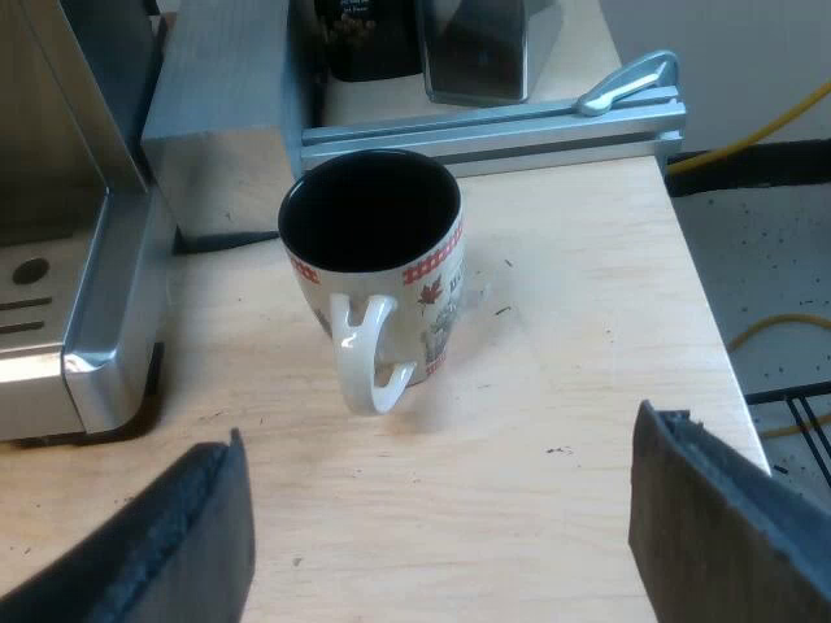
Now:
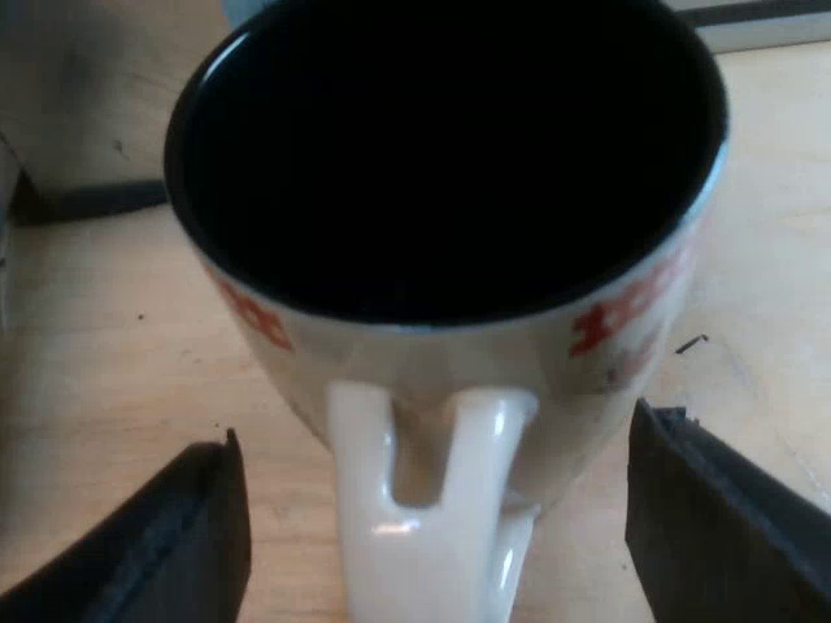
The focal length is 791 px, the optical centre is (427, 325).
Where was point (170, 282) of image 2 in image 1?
[253, 283]
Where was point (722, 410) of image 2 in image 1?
[511, 338]
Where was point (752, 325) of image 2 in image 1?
[533, 302]
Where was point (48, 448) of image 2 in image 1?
[199, 357]
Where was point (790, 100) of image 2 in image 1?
[579, 192]
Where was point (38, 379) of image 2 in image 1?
[190, 328]
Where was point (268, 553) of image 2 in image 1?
[303, 397]
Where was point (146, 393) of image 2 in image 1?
[244, 334]
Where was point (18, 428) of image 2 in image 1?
[183, 349]
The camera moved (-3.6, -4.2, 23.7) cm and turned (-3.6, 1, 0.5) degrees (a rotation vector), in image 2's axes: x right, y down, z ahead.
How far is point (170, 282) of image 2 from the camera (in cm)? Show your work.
Match in image 1: (253, 283)
Lens distortion: small
Without the rotation = (253, 283) rotated by (3.6, -1, -0.5) degrees = (237, 234)
Disparity in x = 237 − 170 = 67 px
Pixels from centre = 237 − 427 = -190 px
Depth = (focal length × move right − pixels from centre × move ahead) ÷ disparity = (791 × (-3.6) − (-190) × 23.7) ÷ 67 = (-2847.6 − (-4503)) ÷ 67 = 1655.4 ÷ 67 = 24.7 cm
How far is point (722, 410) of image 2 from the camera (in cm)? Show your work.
Match in image 1: (511, 338)
Lens distortion: small
Without the rotation = (511, 338) rotated by (3.6, -1, -0.5) degrees = (497, 288)
Disparity in x = 497 − 722 = -225 px
Pixels from centre = 497 − 427 = 70 px
Depth = (focal length × move right − pixels from centre × move ahead) ÷ disparity = (791 × (-3.6) − 70 × 23.7) ÷ (-225) = (-2847.6 − 1659) ÷ (-225) = -4506.6 ÷ (-225) = 20.0 cm
